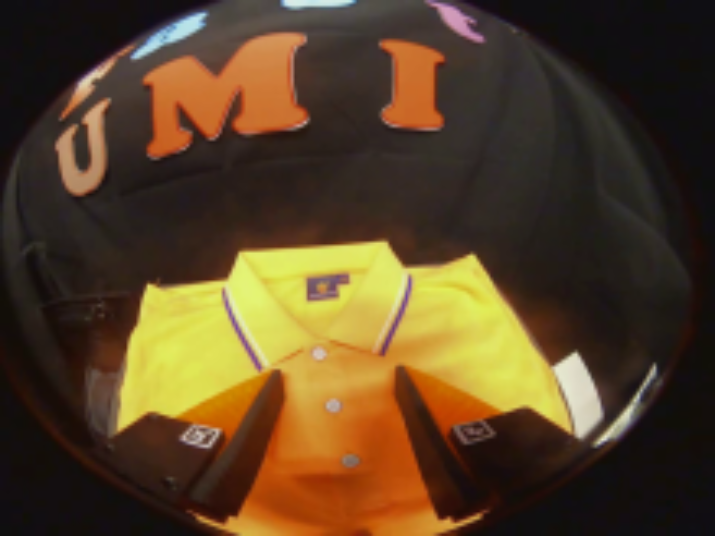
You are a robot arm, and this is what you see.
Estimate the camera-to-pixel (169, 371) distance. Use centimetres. About 13.3 centimeters
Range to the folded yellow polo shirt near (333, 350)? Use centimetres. About 16.2 centimeters
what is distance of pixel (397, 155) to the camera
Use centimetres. About 52.2 centimeters
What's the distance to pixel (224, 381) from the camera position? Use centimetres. About 13.8 centimeters
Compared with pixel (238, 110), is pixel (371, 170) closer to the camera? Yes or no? No
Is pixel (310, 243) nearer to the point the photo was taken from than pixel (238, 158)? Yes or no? No
